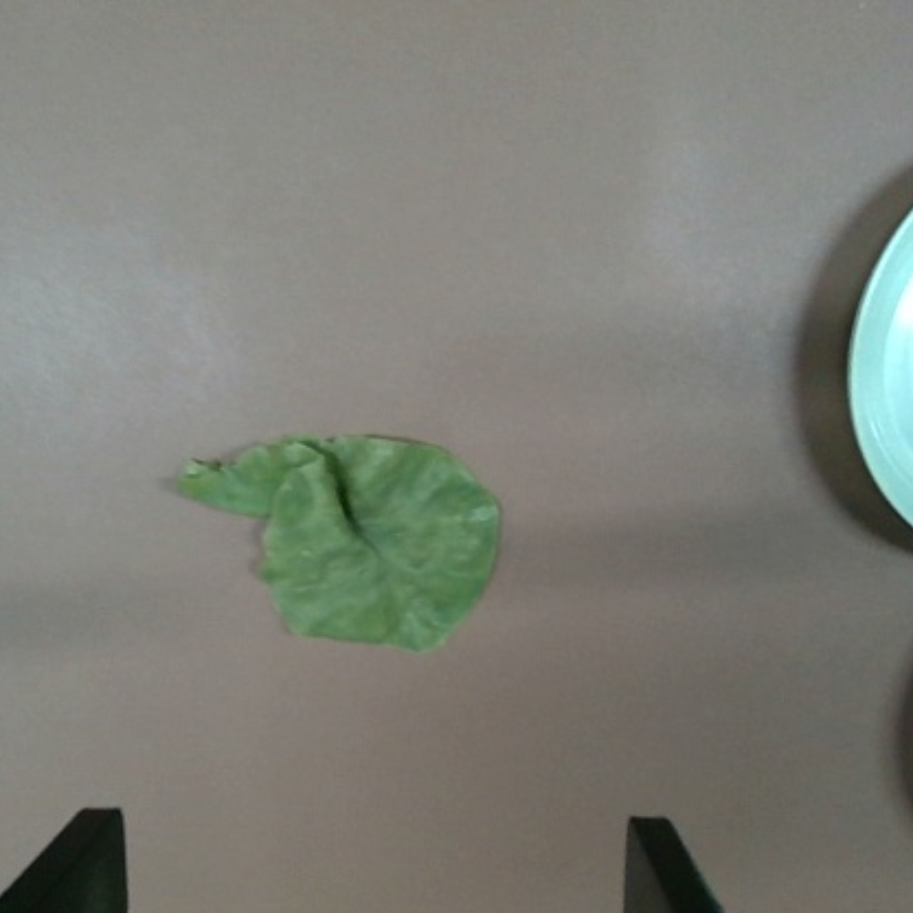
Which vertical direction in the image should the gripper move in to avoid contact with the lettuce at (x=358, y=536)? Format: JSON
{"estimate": "down"}

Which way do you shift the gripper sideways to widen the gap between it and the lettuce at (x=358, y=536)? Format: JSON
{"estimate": "right"}

